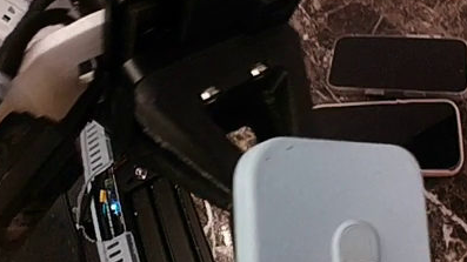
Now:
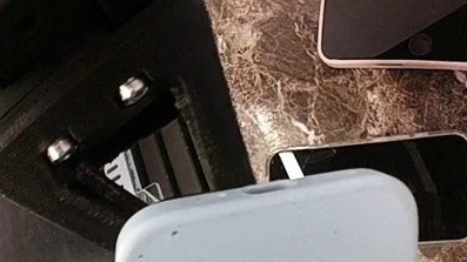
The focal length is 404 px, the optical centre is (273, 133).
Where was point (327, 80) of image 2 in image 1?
hidden
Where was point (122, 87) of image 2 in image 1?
moved
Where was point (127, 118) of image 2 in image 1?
moved
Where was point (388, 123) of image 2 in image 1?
hidden
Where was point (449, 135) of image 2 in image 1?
hidden
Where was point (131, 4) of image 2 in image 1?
moved
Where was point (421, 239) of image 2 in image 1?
out of view
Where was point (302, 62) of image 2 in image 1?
hidden
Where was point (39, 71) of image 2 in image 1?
moved
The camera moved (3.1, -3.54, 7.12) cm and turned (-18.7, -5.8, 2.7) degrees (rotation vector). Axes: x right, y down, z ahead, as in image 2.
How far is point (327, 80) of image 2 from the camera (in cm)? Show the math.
Same point in image 1: hidden, so can't triangulate
Depth by eye ≈ 30.1 cm
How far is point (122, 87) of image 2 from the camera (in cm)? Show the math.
Same point in image 1: it moved, so can't triangulate
Depth by eye ≈ 8.4 cm
